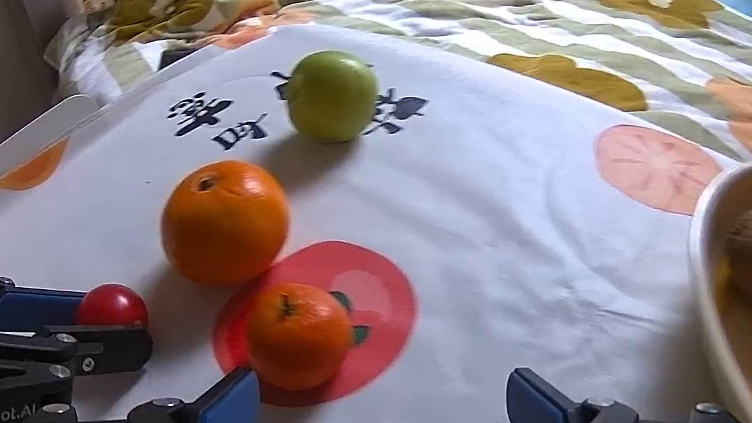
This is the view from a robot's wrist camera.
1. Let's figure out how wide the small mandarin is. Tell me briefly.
To fit around the small mandarin, the fingers should spread 1.4 inches.
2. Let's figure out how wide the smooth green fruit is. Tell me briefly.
To fit around the smooth green fruit, the fingers should spread 2.0 inches.
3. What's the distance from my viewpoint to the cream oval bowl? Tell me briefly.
The distance from the camera to the cream oval bowl is 6.7 inches.
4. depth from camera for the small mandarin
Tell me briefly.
The range from the camera to the small mandarin is 6.4 inches.
